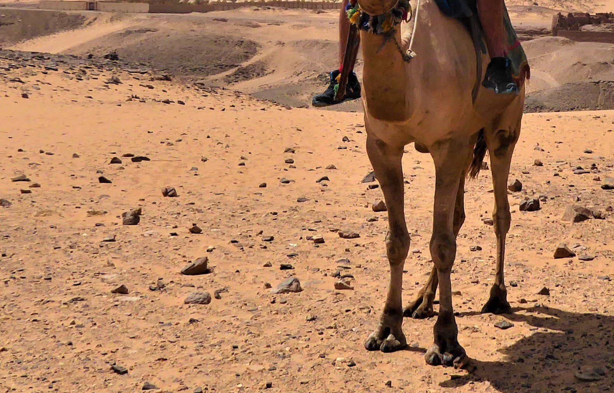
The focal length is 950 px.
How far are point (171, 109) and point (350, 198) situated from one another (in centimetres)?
772

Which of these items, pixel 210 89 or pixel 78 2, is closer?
pixel 210 89

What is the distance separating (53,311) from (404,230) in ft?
8.65

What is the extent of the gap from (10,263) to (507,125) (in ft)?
14.2

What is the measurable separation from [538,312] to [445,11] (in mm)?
2424

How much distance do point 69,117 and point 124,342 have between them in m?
10.4

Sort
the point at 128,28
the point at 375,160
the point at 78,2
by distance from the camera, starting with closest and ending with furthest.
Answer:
the point at 375,160 < the point at 128,28 < the point at 78,2

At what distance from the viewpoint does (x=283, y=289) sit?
7.63 m

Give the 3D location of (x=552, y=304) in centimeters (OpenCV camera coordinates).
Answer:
(191, 84, 725)

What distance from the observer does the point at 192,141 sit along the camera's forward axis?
14.6 meters

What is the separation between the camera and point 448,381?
586 centimetres

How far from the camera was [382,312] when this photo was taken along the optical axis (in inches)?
271

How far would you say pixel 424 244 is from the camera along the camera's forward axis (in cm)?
906

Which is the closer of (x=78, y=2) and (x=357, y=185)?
(x=357, y=185)

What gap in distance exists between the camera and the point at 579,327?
6.67 metres

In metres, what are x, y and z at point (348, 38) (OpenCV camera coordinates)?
(0.29, -1.08, 6.52)

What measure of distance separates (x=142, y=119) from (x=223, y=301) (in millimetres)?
9481

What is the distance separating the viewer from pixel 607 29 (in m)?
47.2

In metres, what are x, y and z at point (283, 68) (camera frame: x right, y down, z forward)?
(-0.99, -5.68, 42.63)

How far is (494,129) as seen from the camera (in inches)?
290

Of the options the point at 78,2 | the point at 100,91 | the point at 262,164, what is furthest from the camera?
the point at 78,2

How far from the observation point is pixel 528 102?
32224 mm

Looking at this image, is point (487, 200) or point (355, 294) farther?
point (487, 200)
